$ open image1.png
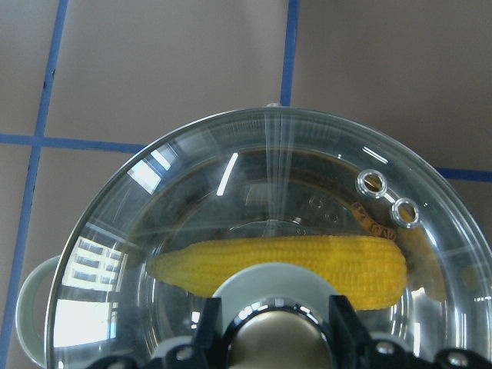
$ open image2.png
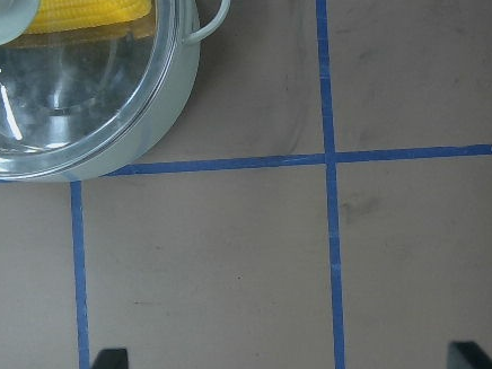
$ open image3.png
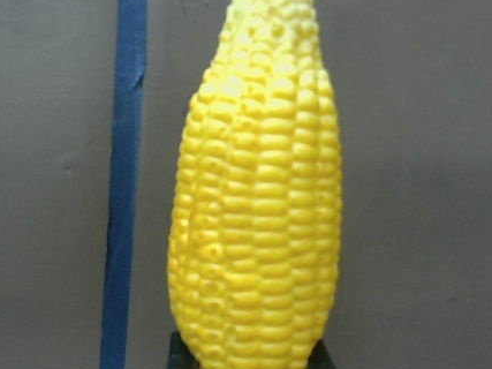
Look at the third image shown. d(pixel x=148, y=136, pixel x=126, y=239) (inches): 1.5
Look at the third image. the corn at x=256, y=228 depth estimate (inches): 5.2
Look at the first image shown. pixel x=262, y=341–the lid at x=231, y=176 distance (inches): 5.3
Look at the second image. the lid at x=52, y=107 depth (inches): 17.6
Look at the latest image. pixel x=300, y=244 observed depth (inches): 5.3
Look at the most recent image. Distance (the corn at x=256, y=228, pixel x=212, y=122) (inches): 1.1
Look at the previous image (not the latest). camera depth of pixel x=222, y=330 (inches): 19.8
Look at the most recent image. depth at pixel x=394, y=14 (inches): 7.0
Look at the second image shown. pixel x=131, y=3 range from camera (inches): 15.8
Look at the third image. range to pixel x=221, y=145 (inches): 5.2
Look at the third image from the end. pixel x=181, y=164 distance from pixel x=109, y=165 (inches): 6.0
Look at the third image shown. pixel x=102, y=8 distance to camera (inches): 7.0
